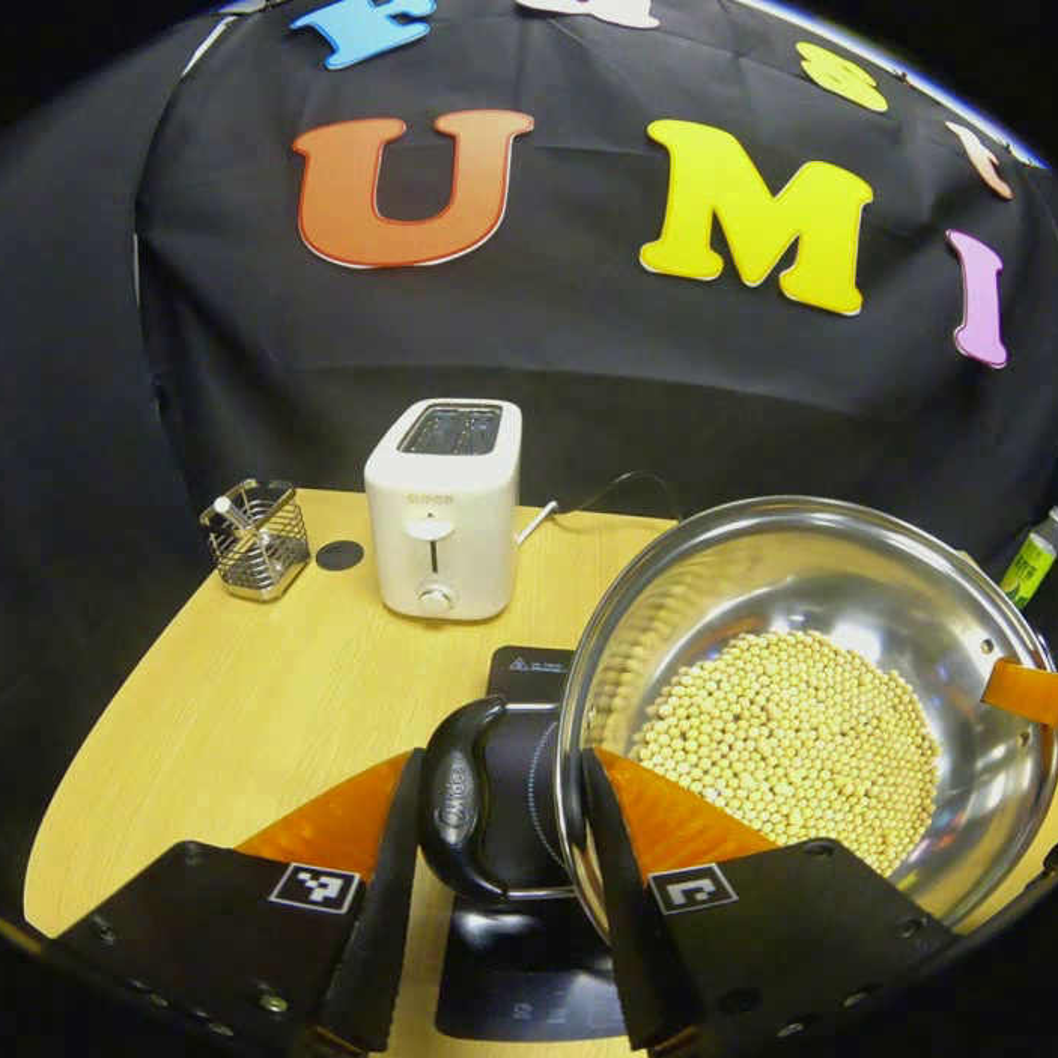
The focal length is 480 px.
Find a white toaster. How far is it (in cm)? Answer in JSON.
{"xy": [443, 504], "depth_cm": 34.9}
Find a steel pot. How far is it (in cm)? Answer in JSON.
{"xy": [808, 602], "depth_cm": 22.1}
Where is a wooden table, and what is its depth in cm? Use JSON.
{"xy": [237, 723], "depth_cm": 30.8}
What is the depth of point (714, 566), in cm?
20.7
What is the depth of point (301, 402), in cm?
58.3
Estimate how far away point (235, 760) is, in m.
0.280
